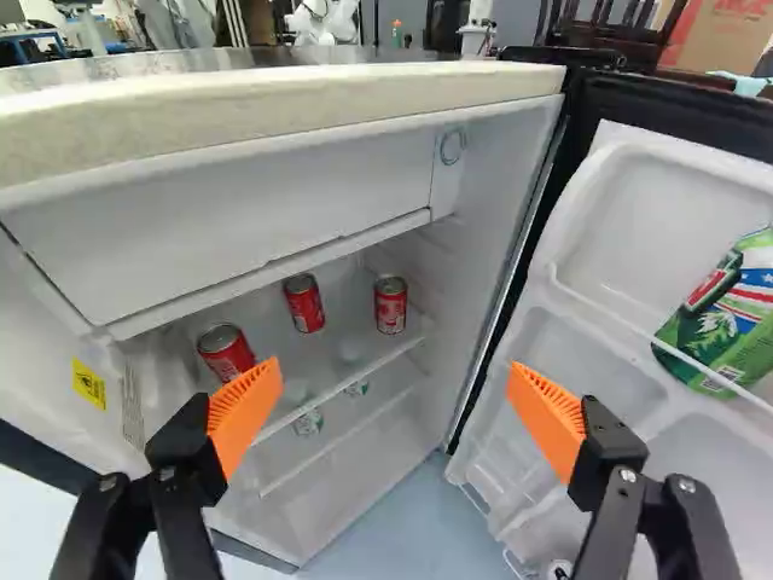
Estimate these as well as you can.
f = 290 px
If an object sitting exactly at the photo's centre swapped places with the fridge at (224, 174), which way would that object move, left or right? Answer: Left
Which side edge of the frame is the fridge at (224, 174) closest to: left or right? Answer: Left
